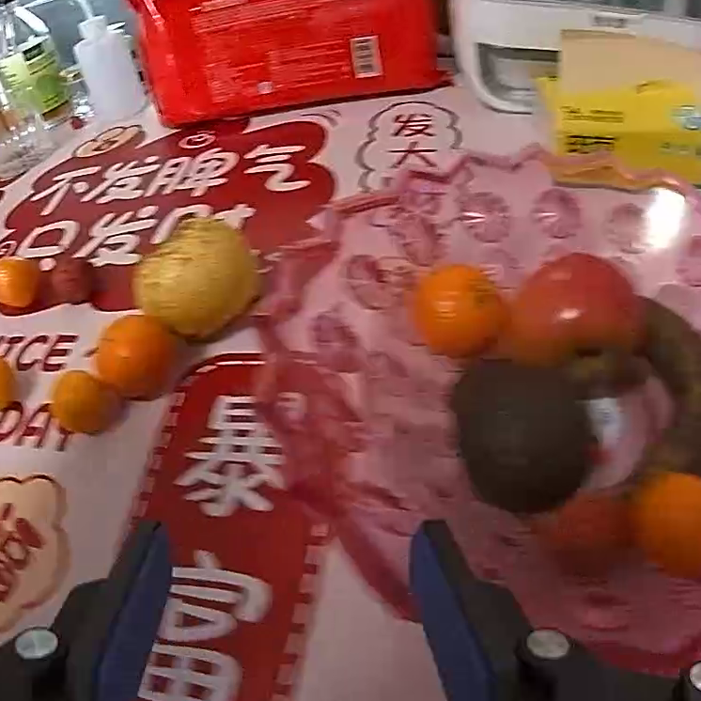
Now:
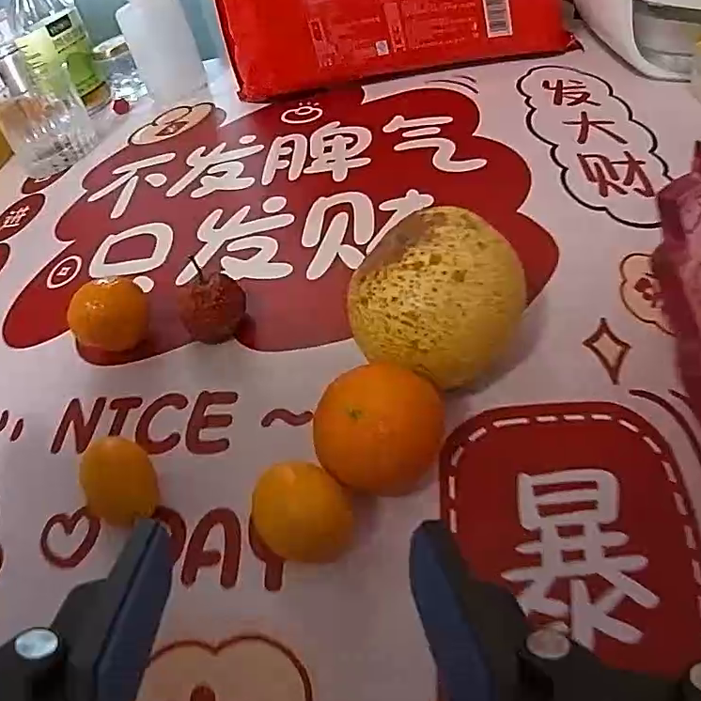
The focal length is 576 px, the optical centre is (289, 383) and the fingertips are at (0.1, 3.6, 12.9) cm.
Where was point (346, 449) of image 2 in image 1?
[107, 368]
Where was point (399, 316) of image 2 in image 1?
[149, 285]
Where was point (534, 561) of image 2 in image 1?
[210, 448]
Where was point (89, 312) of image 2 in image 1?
[0, 278]
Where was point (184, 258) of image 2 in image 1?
[77, 247]
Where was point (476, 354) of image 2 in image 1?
[200, 314]
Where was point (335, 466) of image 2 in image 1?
[107, 380]
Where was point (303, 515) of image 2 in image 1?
[72, 406]
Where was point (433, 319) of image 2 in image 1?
[167, 287]
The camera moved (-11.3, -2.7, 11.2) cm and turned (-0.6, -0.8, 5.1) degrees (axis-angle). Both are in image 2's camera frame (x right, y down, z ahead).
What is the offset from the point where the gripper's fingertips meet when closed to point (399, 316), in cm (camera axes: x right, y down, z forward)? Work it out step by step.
Match in image 1: (149, 285)
Lens distortion: small
Without the rotation = (149, 285) rotated by (0.6, 0.8, -5.1) degrees = (149, 292)
Parallax in x = 149 - 399 = -250 px
Pixels from centre = 149 - 289 = -140 px
Depth = (focal length × move right - pixels from centre × move ahead) / parallax = (576 × (-11.3) - (-140) × 11.2) / (-250) = (-6508.8 - (-1568)) / (-250) = -4940.8 / (-250) = 19.8 cm
Right of the camera = (x - centre x) × depth / focal length = (399 - 289) × 19.8 / 576 = 3.8 cm
Down from the camera = (y - centre y) × depth / focal length = (316 - 383) × 19.8 / 576 = -2.3 cm
From the fingertips = (right, down, depth) - fingertips = (3.8, -2.3, 19.8) - (0.1, 3.6, 12.9) = (3.7, -5.9, 6.9) cm
Between the fingers? no
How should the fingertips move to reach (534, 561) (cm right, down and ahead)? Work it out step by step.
Match in image 1: (210, 448)
Lens distortion: too large to triangulate
Depth by eye ≈ 17.3 cm
Right of the camera ≈ 8.2 cm
Down from the camera ≈ 5.9 cm
From the fingertips = (right, down, depth) - fingertips = (8.2, 5.9, 17.3) - (0.1, 3.6, 12.9) = (8.1, 2.3, 4.4) cm
Between the fingers? no
